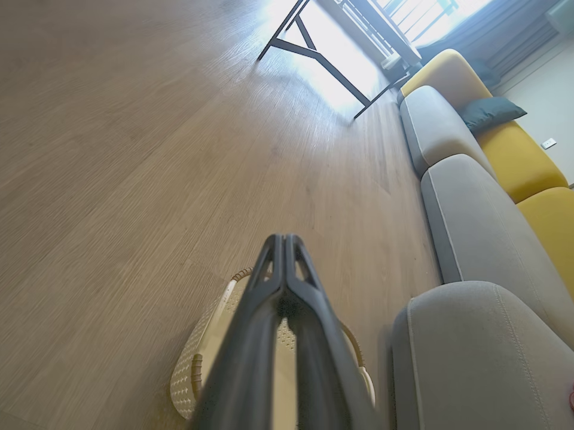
[request] Checking: how far is the basket at (200,364) from my camera right now (inches)? Write 'absent' for anything that's not in the picture.
[reply] 13.9
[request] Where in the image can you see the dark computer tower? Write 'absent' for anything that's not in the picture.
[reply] absent
[request] Where in the image do you see any seat, and how far from the camera (in inches)? Write 'absent' for anything that's not in the picture.
[reply] (481,358), 22.5 in
[request] Which one is deeper in the image, the point at (346,22) or the black-legged table? Write 'absent' for anything that's not in the picture.
[reply] point at (346,22)
